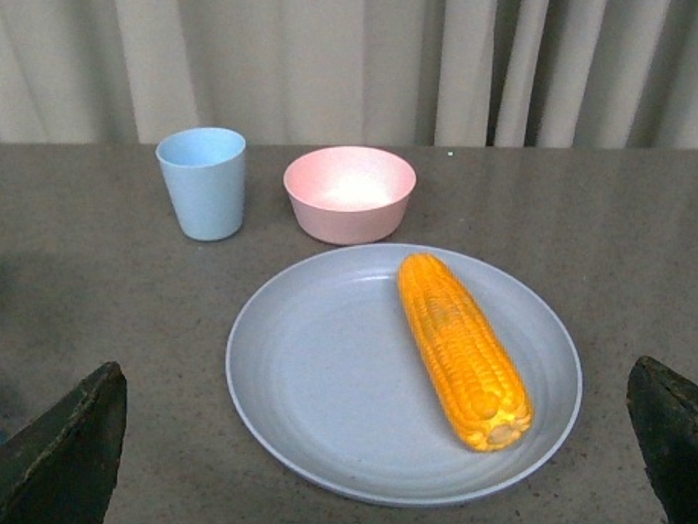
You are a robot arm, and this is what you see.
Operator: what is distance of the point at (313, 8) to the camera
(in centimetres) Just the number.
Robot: 61.8
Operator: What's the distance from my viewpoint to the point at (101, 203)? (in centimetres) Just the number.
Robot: 60.0
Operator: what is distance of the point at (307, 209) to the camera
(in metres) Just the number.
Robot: 0.526
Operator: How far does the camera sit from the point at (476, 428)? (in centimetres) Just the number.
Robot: 34.1
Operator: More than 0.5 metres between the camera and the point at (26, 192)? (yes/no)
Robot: Yes.
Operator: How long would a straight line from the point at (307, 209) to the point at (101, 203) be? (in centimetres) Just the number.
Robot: 22.6
